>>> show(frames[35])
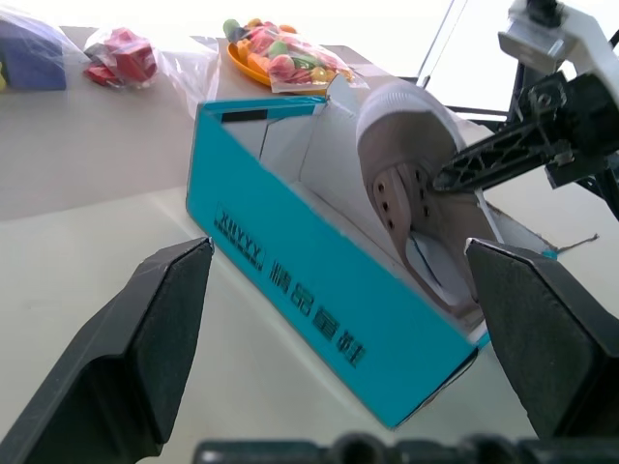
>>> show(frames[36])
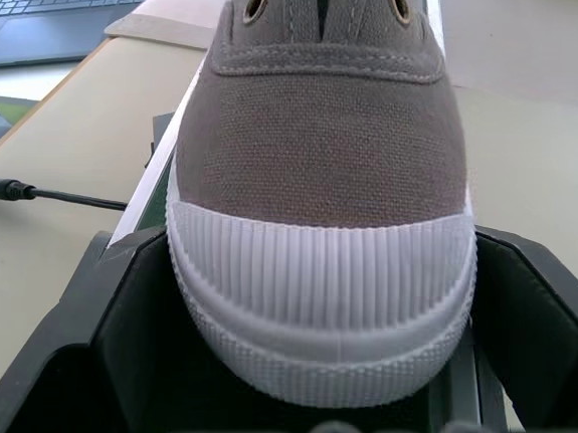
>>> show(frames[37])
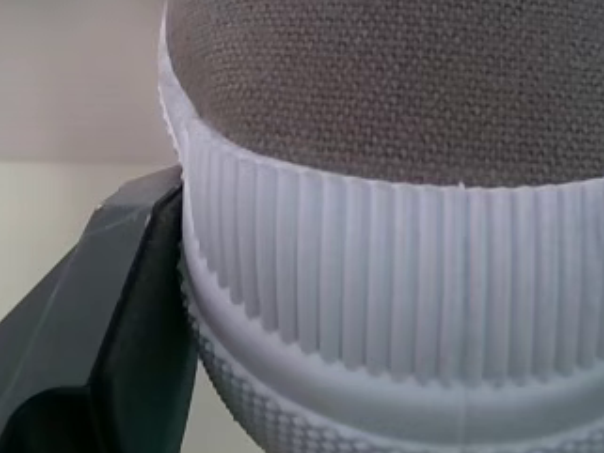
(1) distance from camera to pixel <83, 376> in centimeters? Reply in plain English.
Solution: Pixel <83, 376> sits about 6.4 cm away.
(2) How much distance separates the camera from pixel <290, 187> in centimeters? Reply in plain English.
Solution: Estimated at 6.5 cm.
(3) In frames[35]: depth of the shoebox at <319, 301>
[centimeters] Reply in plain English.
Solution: Depth: 23.5 cm.
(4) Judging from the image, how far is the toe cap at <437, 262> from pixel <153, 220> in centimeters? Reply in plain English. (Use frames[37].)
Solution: It comes to 3.4 cm.
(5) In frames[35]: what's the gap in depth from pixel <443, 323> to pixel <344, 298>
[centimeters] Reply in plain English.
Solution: 3.8 cm, approximately.
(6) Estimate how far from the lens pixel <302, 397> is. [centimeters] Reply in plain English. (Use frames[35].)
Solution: I'd say 22.4 cm.
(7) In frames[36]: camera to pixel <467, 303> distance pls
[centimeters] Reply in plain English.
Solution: About 7.6 cm from the camera.
